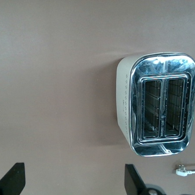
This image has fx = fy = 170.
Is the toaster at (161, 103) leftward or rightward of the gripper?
My answer: right.

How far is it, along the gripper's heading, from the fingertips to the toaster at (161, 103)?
Around 226 millimeters to go.

